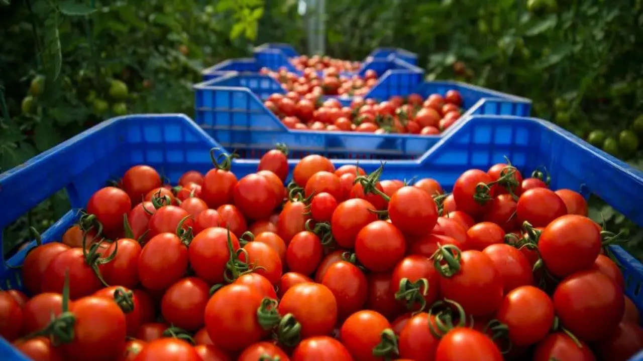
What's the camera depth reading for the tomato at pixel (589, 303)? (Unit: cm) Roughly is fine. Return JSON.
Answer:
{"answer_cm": 45}
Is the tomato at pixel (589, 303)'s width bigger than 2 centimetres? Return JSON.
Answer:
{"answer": true}
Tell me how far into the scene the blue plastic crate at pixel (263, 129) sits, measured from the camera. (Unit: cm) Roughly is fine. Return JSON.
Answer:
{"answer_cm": 78}
